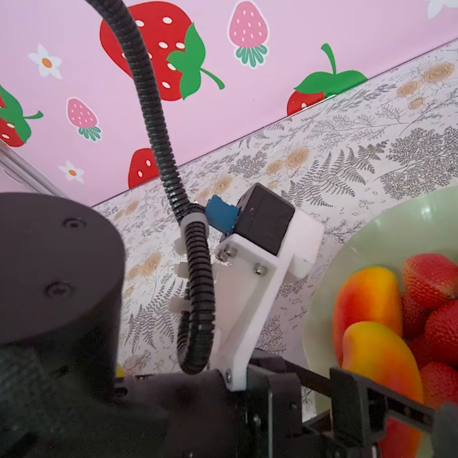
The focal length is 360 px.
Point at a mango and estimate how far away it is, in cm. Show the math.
Pixel: (367, 297)
Edge pixels: (334, 318), (401, 308)
Span in the image = √((401 - 334)² + (318 - 308)²) = 68 px
Real span ≈ 4.8 cm
Depth = focal length · real span / span in the image = 360 · 4.8 / 68 = 25.4 cm
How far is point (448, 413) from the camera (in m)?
0.088
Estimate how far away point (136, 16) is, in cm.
60.1
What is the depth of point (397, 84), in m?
0.526
